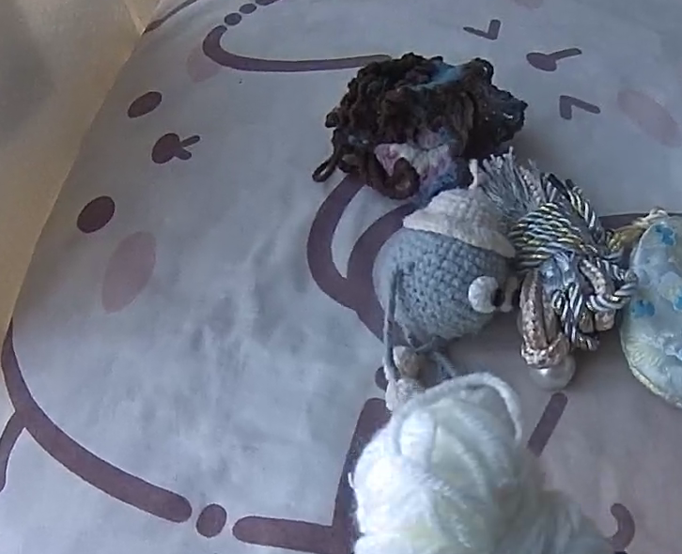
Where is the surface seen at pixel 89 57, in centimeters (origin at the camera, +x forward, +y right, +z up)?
(44.8, -17.7, 15.5)

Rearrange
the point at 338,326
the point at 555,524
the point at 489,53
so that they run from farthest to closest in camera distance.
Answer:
1. the point at 489,53
2. the point at 338,326
3. the point at 555,524

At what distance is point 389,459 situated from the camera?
0.399 ft

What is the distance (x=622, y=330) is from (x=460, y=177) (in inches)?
3.77

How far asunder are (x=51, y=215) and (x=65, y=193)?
1.5 cm

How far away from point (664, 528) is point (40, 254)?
341 mm

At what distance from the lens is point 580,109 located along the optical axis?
0.370 meters

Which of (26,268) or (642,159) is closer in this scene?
(642,159)

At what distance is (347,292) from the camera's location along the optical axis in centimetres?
31.4

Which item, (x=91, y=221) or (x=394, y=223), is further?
(x=91, y=221)

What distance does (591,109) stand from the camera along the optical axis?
0.369 metres

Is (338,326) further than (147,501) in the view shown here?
Yes

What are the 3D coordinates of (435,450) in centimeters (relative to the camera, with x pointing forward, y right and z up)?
(11.9, 1.6, -3.0)

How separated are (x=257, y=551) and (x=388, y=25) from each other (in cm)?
32.3

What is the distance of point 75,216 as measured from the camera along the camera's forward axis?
377 millimetres

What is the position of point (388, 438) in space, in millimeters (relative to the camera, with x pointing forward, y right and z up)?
(125, 8, -29)

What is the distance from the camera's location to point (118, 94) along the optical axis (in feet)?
1.443

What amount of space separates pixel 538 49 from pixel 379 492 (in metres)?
0.353

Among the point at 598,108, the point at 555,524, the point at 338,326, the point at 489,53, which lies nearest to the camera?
the point at 555,524

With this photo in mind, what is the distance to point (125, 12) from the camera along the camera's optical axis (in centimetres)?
49.4

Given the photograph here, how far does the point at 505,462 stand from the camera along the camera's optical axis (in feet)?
0.386

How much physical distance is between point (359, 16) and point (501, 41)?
0.307ft

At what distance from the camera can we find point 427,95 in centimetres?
29.9
